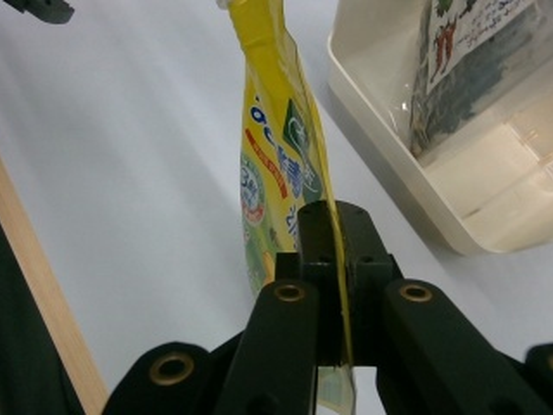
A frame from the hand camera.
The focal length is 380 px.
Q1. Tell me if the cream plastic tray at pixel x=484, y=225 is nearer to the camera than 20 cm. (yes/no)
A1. no

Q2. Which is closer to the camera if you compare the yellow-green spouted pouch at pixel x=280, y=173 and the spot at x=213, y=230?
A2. the yellow-green spouted pouch at pixel x=280, y=173

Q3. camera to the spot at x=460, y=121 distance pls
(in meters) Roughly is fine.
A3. 0.23 m

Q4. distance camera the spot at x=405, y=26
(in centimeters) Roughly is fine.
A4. 36 cm

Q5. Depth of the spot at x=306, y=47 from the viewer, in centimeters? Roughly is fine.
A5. 37 cm

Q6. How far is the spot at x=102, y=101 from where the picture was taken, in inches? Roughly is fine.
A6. 14 in

